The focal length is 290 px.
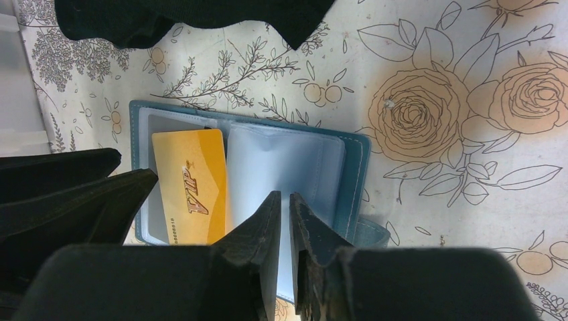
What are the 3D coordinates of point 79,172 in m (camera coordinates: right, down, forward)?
(-0.127, 0.005, 0.176)

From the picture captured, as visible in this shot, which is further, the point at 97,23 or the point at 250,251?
the point at 97,23

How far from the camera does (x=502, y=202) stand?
4.65 inches

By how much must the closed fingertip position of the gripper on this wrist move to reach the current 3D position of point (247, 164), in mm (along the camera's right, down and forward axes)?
(-20, -18, 5)

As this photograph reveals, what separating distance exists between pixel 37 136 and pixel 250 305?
26.7cm

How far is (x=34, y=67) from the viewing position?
23.5 cm

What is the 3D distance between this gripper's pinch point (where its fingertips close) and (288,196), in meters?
0.003

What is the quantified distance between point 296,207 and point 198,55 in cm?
10.8

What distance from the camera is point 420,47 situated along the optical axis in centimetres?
11.9

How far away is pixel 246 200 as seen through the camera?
160 millimetres

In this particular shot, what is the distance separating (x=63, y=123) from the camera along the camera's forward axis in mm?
235

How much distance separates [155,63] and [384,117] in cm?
14.3

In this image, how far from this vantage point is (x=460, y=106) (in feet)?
0.386

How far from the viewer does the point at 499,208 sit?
0.391ft

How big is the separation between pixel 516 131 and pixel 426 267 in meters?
0.111

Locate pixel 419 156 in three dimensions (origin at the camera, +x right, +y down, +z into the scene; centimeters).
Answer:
(5.9, -0.3, 12.8)

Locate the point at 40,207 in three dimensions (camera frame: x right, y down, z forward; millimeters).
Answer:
(-106, 19, 123)

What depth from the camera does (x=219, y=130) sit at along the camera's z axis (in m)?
0.157

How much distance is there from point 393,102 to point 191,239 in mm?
143

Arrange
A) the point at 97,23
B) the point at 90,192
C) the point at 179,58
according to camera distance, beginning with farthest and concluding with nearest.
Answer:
the point at 179,58 > the point at 90,192 > the point at 97,23

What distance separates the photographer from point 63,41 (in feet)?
0.701

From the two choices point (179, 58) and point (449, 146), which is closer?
point (449, 146)

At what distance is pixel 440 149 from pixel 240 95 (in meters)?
0.104

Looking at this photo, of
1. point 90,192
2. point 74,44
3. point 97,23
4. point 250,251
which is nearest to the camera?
point 250,251

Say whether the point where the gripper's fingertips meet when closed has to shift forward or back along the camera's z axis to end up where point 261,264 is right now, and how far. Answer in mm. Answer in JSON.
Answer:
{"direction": "back", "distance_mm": 77}

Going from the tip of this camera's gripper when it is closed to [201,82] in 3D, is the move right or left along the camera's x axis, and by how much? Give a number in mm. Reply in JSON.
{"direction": "left", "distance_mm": 49}
